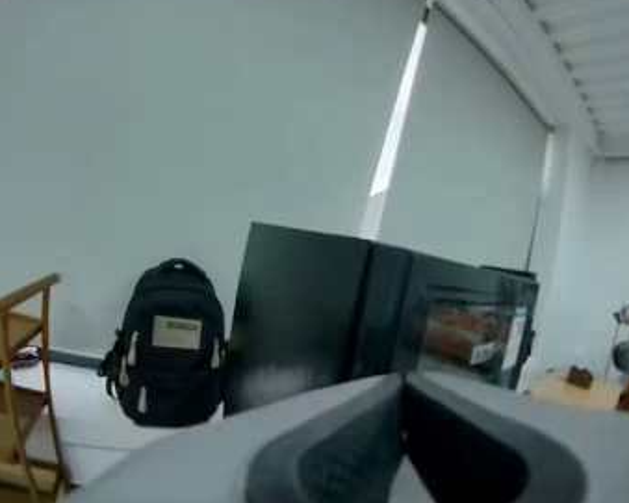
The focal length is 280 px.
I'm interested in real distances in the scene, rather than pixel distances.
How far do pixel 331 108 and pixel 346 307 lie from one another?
1077mm

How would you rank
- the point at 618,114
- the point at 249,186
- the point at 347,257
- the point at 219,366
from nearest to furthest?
1. the point at 347,257
2. the point at 219,366
3. the point at 249,186
4. the point at 618,114

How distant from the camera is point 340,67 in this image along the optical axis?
109.3 cm

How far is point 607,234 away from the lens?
80.78 inches

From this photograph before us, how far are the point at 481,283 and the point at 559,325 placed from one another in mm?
2994

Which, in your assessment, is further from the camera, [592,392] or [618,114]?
[618,114]

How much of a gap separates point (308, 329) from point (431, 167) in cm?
135.6

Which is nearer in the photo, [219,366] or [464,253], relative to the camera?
[219,366]

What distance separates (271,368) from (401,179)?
116.6 centimetres

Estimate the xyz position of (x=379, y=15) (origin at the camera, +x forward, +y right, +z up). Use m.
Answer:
(1.125, 0.259, 1.190)

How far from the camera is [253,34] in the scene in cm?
93.6

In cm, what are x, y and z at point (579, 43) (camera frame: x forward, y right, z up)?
(120.1, 193.4, 165.4)

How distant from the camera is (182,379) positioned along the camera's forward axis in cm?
84.7

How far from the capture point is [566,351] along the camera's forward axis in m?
2.252

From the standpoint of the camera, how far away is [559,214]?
187.3cm

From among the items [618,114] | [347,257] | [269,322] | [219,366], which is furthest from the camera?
[618,114]

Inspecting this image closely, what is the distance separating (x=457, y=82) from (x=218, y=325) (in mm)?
1791

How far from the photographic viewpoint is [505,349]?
34.8 centimetres

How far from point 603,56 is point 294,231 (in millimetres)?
2820

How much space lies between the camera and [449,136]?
4.632 feet

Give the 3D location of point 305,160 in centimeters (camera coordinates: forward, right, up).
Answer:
(110.2, -4.5, 36.1)

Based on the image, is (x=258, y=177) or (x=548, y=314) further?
(x=548, y=314)

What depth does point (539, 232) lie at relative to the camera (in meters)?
2.005
